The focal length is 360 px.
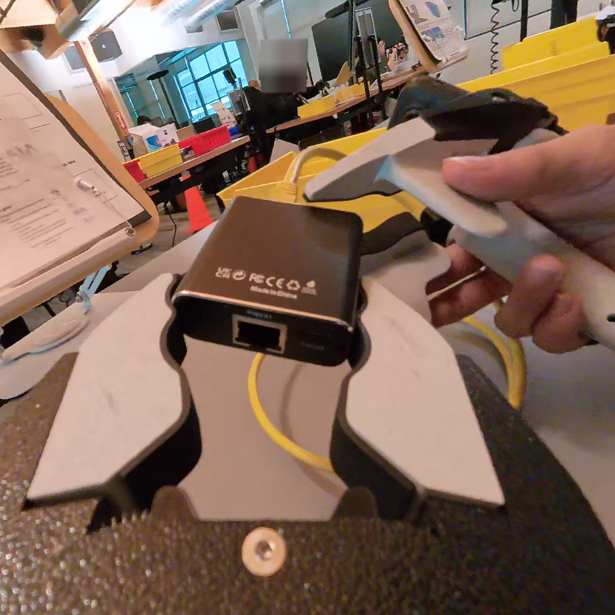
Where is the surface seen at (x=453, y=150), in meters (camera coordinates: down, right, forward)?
(-0.064, 0.058, 0.154)

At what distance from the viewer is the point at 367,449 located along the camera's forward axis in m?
0.069

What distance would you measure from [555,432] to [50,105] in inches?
23.99

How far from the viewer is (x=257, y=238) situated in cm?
11.7

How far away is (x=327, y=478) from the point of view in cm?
20.0

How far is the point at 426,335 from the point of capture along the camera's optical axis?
9.9 cm

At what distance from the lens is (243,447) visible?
9.12 inches

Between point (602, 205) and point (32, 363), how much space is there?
0.541 m

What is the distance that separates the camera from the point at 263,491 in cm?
20.2

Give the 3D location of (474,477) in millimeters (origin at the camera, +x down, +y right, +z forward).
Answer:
(30, 28, 66)

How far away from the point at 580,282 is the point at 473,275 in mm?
43

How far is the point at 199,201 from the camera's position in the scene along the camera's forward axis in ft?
11.379

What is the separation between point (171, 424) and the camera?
6.8 cm

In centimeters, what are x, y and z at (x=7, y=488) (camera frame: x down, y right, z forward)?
(3.1, -5.1, 5.4)

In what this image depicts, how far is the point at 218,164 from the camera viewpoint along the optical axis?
2218 millimetres

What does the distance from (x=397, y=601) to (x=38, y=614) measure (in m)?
0.044
